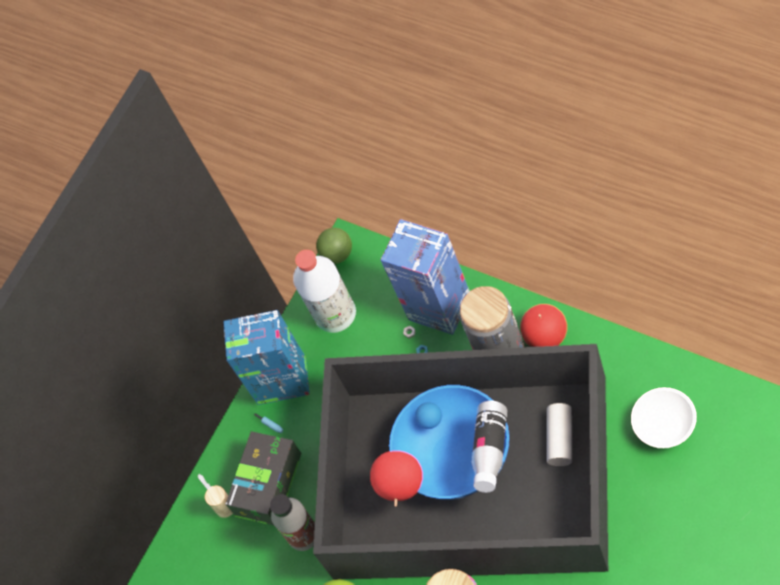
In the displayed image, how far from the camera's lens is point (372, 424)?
2820mm

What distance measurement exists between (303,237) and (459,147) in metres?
0.371

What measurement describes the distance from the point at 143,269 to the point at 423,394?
574 mm

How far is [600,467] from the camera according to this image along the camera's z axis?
102.89 inches

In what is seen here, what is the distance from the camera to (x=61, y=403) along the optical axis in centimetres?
297.8

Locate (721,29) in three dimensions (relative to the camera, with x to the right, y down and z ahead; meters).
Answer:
(0.682, -0.541, 3.859)

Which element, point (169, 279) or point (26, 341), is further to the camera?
point (169, 279)

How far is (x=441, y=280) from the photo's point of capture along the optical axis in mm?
2740

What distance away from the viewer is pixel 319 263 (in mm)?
2778

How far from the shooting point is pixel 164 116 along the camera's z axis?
2.951 metres

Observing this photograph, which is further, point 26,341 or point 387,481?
point 26,341

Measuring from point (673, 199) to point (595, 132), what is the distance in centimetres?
22.7

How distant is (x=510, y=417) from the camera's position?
2778mm

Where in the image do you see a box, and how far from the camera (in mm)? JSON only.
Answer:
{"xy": [262, 476], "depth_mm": 2763}

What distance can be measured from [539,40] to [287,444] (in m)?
1.463

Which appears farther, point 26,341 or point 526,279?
point 526,279

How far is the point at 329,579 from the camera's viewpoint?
2728 mm

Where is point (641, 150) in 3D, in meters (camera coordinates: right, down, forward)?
(0.505, -0.286, 3.772)
